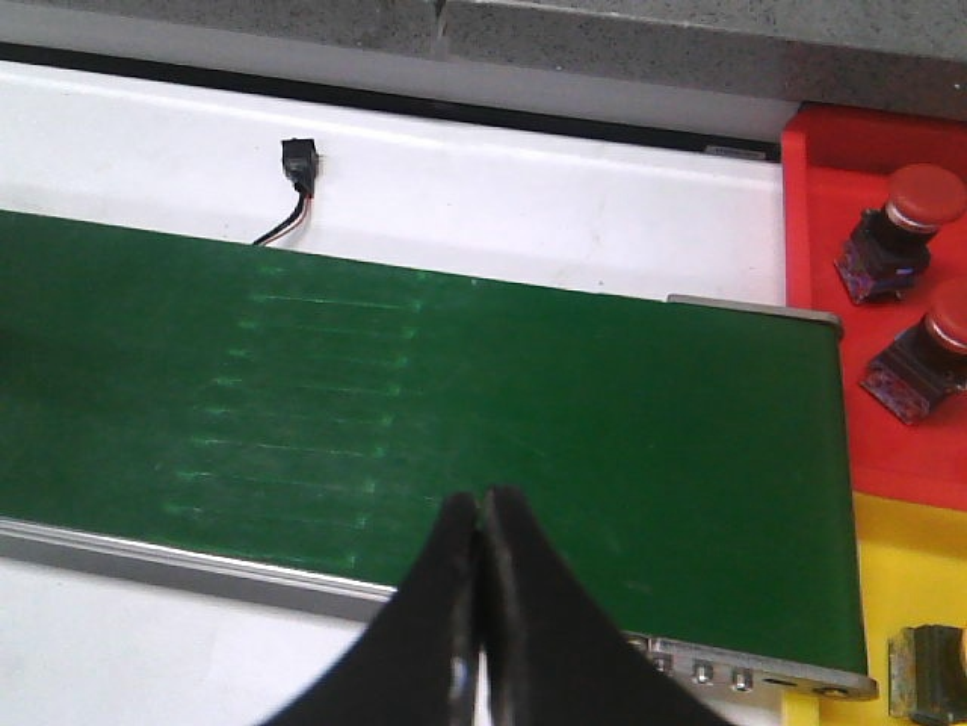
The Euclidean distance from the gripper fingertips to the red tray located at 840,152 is 17 inches.
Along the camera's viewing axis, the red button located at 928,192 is 14 inches out.
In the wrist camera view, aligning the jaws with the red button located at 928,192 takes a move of 8 inches right and 1 inch up.
